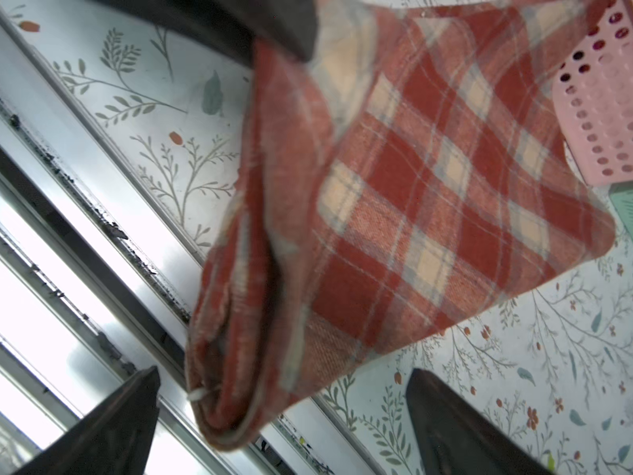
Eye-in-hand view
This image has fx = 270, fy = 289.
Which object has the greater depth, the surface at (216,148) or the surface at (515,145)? surface at (515,145)
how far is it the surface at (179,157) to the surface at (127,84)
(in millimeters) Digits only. 49
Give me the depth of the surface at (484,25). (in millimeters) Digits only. 272
